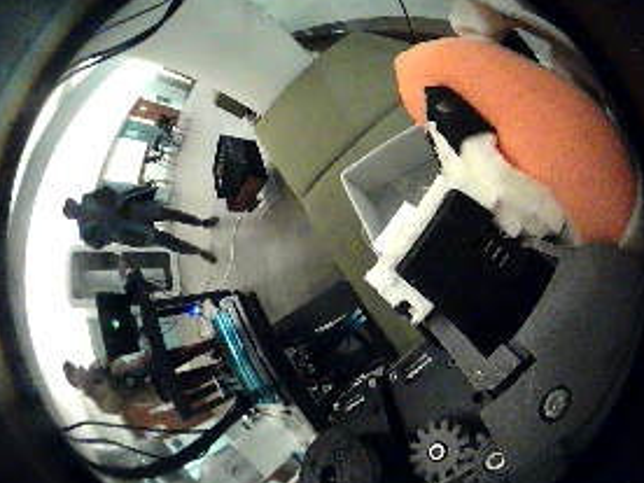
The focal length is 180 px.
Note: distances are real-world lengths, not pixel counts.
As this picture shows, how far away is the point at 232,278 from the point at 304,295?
3.125 ft

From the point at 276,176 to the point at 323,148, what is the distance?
0.919 m

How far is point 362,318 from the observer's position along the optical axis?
21.18 inches

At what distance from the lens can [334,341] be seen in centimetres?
36.8

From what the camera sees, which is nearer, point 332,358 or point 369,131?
point 369,131

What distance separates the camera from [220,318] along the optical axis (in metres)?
0.377

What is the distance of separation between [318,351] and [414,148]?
460 mm

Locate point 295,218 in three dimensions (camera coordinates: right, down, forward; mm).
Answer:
(-195, -171, 1252)

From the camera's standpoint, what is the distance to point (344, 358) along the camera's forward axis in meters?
0.605

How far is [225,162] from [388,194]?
912 millimetres

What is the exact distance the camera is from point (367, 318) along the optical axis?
58.0cm

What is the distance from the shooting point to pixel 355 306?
1.961 ft

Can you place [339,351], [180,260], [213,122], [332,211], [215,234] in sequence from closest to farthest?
[332,211], [339,351], [215,234], [213,122], [180,260]

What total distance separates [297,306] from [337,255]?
84.4 centimetres

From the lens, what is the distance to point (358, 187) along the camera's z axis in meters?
0.385

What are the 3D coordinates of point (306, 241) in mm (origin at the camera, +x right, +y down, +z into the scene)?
(-105, -1, 1191)

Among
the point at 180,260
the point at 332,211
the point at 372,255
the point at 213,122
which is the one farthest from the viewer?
the point at 180,260

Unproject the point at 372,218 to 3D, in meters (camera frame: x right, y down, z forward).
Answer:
(0.105, -0.050, 0.353)

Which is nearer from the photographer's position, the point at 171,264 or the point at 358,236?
the point at 358,236

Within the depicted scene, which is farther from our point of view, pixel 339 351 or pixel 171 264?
pixel 171 264

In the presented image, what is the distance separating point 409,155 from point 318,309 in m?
0.619

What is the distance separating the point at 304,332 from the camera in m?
0.712

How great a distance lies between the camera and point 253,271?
149.3cm
